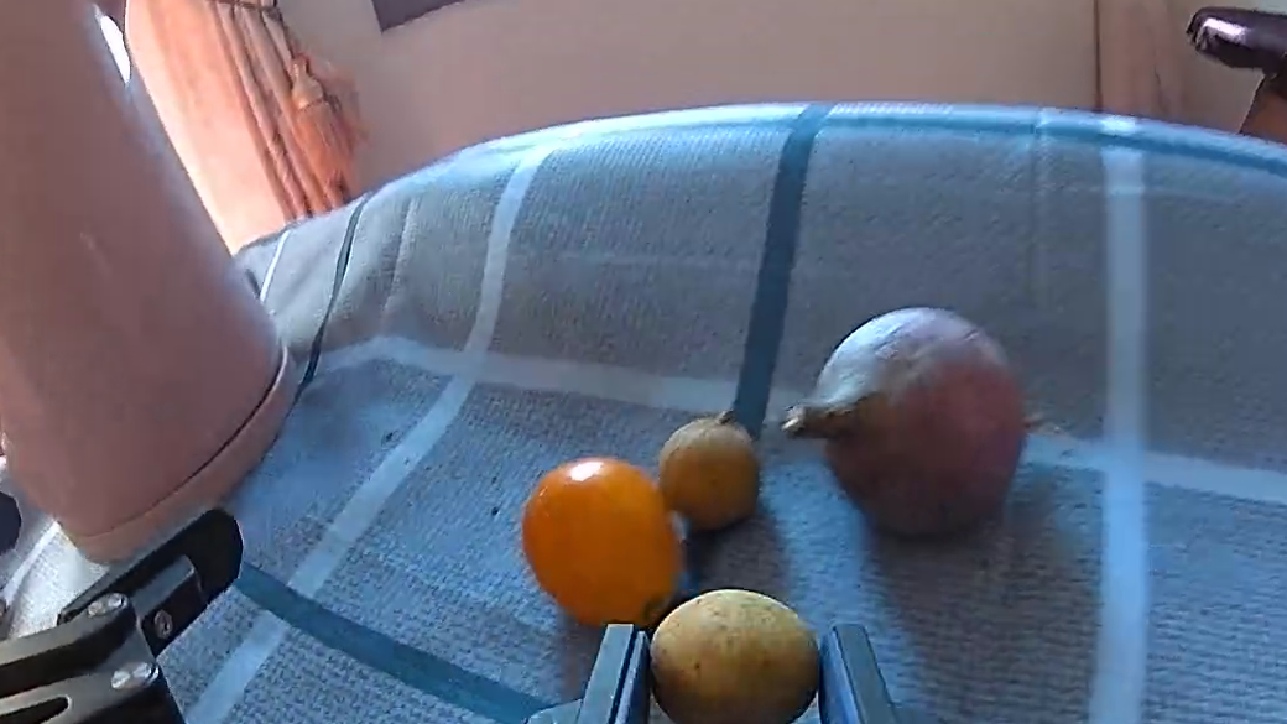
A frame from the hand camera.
Can the hand, opened 8 cm, get around the yellow fruit located at (598, 535)?
Answer: Yes.
The tan round fruit located at (735, 668) or the yellow fruit located at (598, 535): which one is nearer the camera?
Answer: The tan round fruit.
how far away is the tan round fruit located at (735, 668) from the yellow fruit located at (598, 535)
Answer: 6.0 cm.
